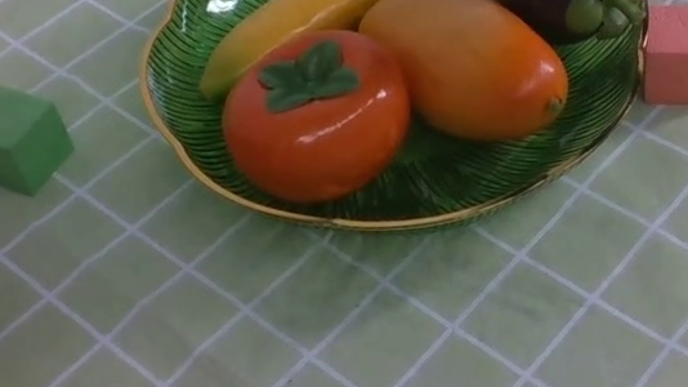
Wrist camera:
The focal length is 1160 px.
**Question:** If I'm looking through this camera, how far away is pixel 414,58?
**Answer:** 52.7 cm

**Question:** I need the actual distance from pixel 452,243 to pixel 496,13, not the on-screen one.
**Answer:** 10.7 cm

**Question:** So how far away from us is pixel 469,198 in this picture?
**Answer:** 51.5 cm

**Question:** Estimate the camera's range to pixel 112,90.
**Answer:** 60.9 cm

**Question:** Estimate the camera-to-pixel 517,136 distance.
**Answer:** 52.2 cm

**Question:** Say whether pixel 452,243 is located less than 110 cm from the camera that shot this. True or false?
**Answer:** True

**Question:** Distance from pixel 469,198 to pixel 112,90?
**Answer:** 20.5 cm

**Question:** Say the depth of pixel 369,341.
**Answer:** 48.6 cm

